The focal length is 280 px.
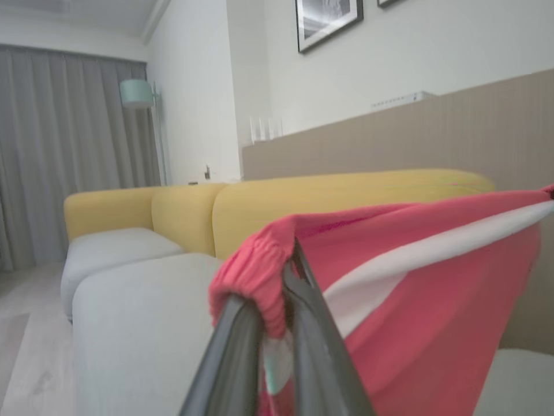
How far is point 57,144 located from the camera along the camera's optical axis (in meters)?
2.590

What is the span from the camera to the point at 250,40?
5.638 ft

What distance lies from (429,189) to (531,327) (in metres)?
0.460

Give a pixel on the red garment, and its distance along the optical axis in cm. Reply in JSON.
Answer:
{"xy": [422, 300], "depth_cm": 14.4}

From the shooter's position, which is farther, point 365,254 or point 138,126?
point 138,126

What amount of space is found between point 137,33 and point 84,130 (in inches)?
44.58

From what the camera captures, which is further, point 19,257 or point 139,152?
point 139,152

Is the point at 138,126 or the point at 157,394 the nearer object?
the point at 157,394

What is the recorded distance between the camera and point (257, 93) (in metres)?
1.751

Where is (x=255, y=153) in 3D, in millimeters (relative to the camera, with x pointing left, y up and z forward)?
(117, 300, 1594)

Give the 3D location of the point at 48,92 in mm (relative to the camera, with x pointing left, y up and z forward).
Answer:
(2101, 1065, 2544)

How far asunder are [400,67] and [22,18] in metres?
3.123

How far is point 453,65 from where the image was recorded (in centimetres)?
100.2

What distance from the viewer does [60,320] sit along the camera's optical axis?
139.4cm

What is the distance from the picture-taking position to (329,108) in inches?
57.67

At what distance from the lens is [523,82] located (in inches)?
25.82

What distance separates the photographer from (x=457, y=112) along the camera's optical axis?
0.779 m

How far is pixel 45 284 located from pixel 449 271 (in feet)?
8.465
